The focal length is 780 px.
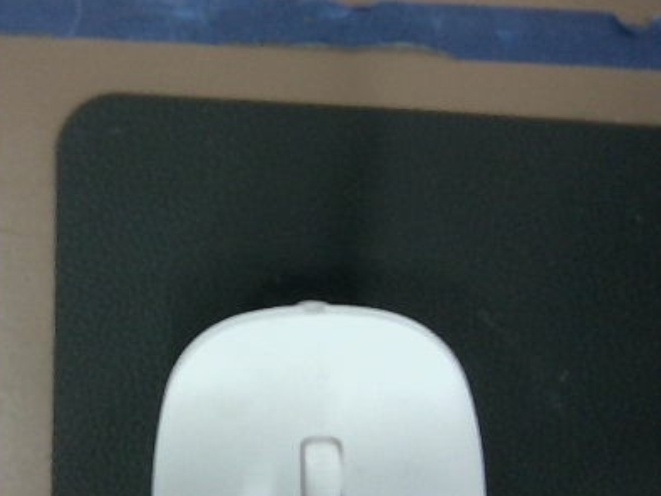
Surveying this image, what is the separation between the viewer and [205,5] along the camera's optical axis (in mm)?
144

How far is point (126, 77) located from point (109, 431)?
7.0cm

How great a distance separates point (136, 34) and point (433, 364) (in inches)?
3.17

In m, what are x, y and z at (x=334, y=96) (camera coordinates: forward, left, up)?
(0.149, -0.001, 0.028)

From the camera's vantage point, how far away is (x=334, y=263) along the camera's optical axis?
0.153m

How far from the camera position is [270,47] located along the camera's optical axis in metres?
0.147

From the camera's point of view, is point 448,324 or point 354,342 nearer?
point 354,342

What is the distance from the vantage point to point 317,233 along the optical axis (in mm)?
152

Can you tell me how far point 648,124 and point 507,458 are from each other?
7.1cm

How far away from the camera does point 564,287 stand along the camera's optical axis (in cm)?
15.8

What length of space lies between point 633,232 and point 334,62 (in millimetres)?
67

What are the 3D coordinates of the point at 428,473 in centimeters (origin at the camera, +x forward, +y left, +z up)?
(13.4, -1.7, -3.9)

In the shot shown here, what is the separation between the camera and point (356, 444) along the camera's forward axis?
133 mm

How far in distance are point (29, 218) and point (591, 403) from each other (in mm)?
117

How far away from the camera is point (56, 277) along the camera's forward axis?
0.147m

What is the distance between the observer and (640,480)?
0.543 ft

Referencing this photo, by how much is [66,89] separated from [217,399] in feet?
0.211

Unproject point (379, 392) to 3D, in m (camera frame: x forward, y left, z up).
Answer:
(0.134, -0.008, -0.025)

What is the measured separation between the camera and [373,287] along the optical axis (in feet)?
0.506

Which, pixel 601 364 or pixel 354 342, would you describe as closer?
pixel 354 342
